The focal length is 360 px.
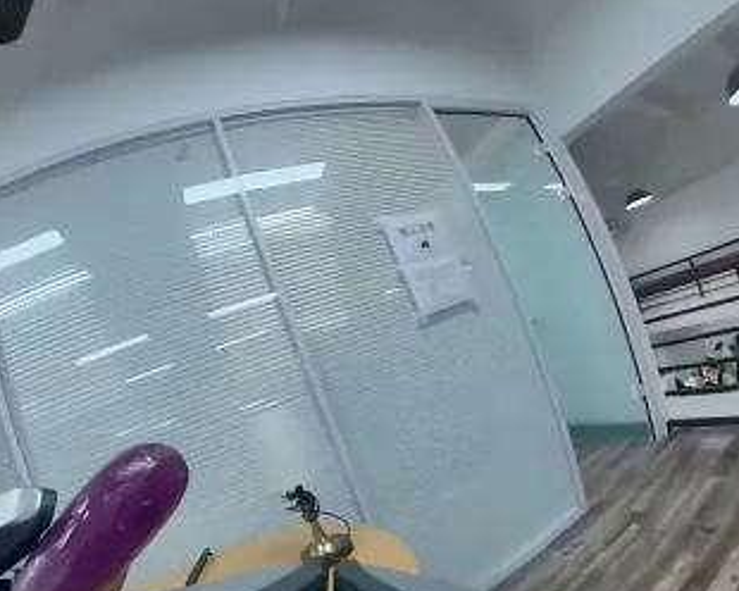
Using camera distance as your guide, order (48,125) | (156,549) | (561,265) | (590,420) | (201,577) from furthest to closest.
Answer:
(590,420) > (561,265) > (48,125) > (156,549) > (201,577)

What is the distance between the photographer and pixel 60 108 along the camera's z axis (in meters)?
1.349

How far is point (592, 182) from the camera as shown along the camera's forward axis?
3765mm

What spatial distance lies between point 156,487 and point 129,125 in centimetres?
183.1

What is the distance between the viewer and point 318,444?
122.6 centimetres

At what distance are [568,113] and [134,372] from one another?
297.0cm

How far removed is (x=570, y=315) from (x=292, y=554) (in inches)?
88.75

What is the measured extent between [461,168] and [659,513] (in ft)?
6.547

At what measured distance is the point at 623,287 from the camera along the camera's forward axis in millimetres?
2224

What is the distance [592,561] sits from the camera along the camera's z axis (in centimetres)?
115.7

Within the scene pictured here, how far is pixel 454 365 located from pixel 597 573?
108.6 cm

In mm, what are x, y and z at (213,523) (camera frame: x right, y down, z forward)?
(-537, 760, 997)

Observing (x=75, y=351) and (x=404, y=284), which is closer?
(x=75, y=351)

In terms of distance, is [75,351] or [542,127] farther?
[542,127]

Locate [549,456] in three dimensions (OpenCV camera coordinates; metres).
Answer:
(0.915, 0.751, 1.585)

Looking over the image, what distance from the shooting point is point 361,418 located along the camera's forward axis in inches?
52.01

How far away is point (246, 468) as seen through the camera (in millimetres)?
1109

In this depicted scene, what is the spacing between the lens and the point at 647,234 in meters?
3.561

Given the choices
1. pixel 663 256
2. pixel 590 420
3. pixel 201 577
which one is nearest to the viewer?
pixel 201 577

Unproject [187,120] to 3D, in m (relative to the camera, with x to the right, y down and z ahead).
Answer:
(-0.774, -0.811, 1.488)

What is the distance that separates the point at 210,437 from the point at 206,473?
0.419 feet

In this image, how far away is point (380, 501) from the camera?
1.228 m

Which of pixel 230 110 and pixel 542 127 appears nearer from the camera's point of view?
pixel 230 110
